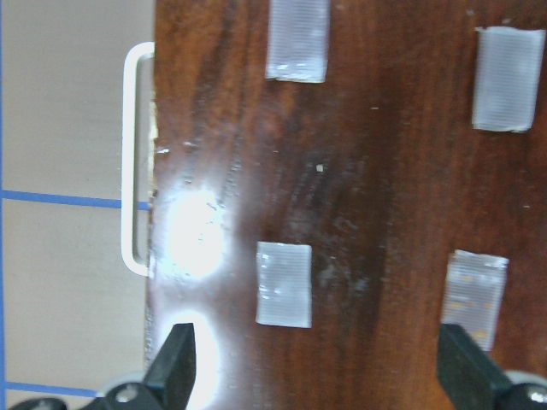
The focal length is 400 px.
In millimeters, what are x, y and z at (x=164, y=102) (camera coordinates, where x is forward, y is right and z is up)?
(233, -65, 62)

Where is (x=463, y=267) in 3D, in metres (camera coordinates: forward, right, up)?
(0.241, 0.114, -0.037)

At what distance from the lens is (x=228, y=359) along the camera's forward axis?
25.0cm

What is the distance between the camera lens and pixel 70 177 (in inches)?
17.68

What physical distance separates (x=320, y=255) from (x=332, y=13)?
0.463 feet

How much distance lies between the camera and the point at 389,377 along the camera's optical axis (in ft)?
0.824

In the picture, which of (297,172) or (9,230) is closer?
(297,172)

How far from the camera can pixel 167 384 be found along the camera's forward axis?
0.371 feet

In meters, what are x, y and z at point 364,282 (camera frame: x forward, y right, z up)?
(0.243, 0.054, -0.047)

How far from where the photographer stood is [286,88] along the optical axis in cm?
23.1

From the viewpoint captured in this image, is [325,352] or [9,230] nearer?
[325,352]

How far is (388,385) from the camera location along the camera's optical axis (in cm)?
25.2

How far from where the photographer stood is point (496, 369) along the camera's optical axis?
113 mm

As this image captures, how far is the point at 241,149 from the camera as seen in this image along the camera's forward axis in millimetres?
235

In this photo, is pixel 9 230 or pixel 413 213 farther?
pixel 9 230

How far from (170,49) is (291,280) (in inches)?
6.07

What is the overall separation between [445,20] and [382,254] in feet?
0.459

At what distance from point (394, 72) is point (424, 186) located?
6.9cm

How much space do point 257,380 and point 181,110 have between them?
0.174 meters

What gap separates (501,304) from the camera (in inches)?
9.61

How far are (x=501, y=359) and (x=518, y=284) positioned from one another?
49mm
